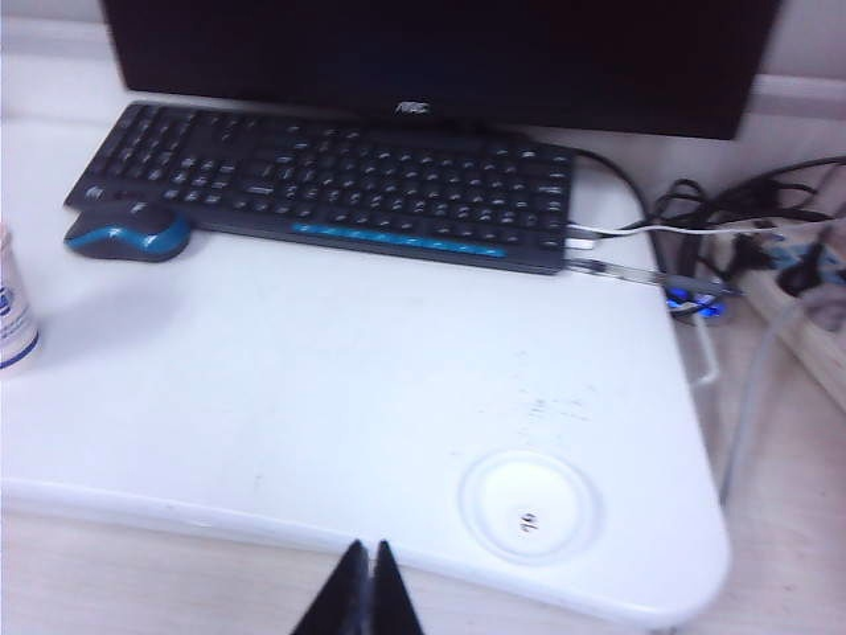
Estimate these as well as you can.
In the real scene, the cup at (12, 310) and the flat white disc at (529, 504) are separated by 33.6 cm, point to point.
The span of the flat white disc from edge to edge is 7.6 cm.
Of the blue mouse and the flat white disc, the more distant from the viewpoint is the blue mouse.
The cup sits 37.8 cm from the camera.
